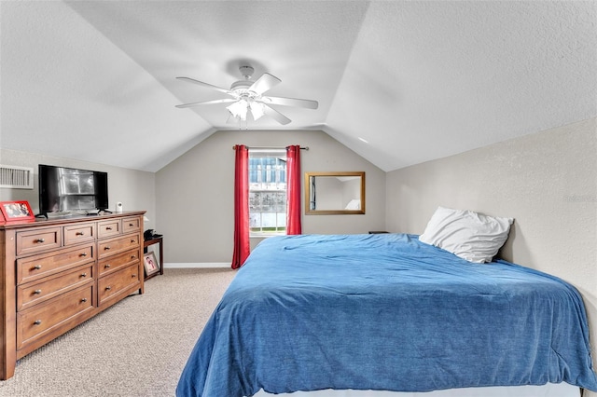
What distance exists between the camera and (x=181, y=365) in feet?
6.67

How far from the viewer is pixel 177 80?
256 cm

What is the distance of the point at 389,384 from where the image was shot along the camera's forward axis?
1.39 meters

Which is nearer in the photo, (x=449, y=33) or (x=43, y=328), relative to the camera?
(x=449, y=33)

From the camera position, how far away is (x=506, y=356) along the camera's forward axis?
1409mm

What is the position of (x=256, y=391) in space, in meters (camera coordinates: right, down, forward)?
(-0.21, 1.00, 1.37)

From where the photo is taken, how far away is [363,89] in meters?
2.59

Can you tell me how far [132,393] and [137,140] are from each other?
9.35 feet

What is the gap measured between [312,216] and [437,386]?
348 cm

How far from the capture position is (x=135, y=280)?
3391mm

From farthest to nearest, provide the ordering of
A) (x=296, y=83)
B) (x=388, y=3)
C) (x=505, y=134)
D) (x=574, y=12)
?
(x=296, y=83)
(x=505, y=134)
(x=388, y=3)
(x=574, y=12)

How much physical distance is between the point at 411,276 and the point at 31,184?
3.42 m

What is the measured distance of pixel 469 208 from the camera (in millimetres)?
2574

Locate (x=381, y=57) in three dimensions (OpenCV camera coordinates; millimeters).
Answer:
(620, -1062, 1995)

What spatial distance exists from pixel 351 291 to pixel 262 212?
3615 millimetres

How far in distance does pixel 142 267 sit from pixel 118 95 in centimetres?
218

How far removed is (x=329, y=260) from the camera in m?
2.17

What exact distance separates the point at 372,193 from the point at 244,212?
7.54 ft

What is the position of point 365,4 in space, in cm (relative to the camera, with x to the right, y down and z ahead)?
(40, -116, 159)

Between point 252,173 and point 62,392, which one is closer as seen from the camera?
point 62,392

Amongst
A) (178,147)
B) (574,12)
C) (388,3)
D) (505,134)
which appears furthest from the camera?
(178,147)

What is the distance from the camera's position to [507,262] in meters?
2.05

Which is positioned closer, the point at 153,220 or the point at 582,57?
the point at 582,57
